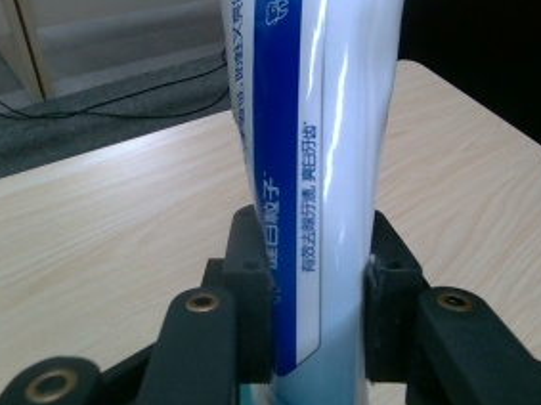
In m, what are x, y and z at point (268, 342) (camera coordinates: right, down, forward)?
(0.000, 0.027, 0.080)

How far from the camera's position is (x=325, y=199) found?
7.8cm

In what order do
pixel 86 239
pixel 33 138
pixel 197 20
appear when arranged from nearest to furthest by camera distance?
pixel 86 239 < pixel 33 138 < pixel 197 20

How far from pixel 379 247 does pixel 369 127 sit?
0.96 inches

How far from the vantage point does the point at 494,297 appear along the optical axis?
336mm

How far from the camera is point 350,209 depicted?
0.261ft

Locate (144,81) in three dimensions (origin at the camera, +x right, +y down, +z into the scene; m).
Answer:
(-0.469, -0.451, 1.542)

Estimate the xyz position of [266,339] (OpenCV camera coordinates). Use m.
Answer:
(-0.001, 0.026, 0.079)

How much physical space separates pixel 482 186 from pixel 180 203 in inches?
11.98

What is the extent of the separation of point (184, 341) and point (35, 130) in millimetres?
1426

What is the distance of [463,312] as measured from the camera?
2.73 inches

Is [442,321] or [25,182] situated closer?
[442,321]

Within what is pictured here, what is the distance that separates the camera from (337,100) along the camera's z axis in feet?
0.25

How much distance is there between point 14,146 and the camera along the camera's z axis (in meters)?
1.22

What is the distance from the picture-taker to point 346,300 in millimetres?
82

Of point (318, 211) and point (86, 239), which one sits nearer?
point (318, 211)

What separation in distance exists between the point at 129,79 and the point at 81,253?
1388 mm

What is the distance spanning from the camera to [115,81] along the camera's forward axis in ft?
4.98

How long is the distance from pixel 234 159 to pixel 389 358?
12.77 inches

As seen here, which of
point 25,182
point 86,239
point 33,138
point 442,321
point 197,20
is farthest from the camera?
point 197,20

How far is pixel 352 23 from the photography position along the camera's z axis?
2.90 inches

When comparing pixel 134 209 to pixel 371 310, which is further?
pixel 134 209

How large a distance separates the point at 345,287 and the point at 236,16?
55 millimetres
